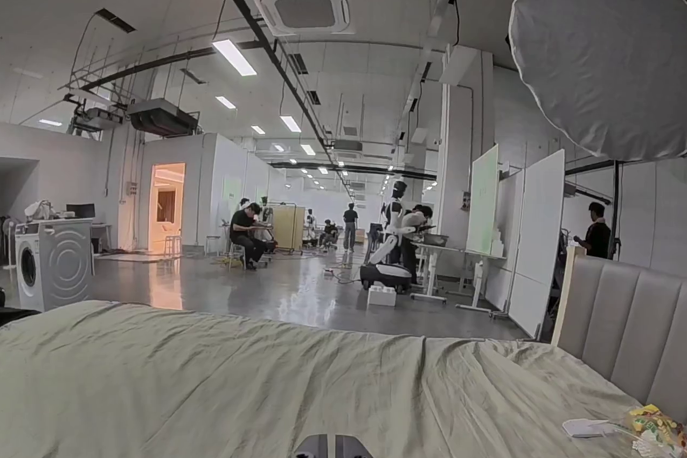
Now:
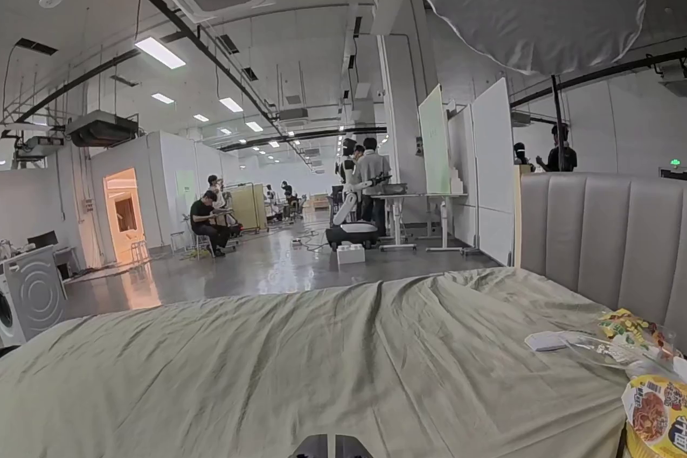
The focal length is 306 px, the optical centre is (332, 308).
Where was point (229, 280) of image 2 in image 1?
[254, 296]
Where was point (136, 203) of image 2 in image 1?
[179, 198]
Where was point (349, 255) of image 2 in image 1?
[380, 296]
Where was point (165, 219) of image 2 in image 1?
[204, 220]
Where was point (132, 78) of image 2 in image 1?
[201, 75]
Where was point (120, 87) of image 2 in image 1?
[188, 81]
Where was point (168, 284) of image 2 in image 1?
[194, 285]
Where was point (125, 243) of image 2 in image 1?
[160, 234]
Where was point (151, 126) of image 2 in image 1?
[209, 126]
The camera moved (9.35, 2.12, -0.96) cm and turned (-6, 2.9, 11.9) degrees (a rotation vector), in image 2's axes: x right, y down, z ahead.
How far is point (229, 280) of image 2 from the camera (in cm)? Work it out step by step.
In image 1: (254, 296)
Lens distortion: small
Without the rotation = (254, 296) rotated by (6, -2.9, -11.9) degrees = (233, 282)
Parallax in x = 233 - 229 = 4 px, too small to triangulate
Estimated depth ≈ 355.6 cm
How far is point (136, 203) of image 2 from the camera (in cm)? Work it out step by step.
In image 1: (179, 198)
Lens distortion: too large to triangulate
Estimated depth ≈ 616.6 cm
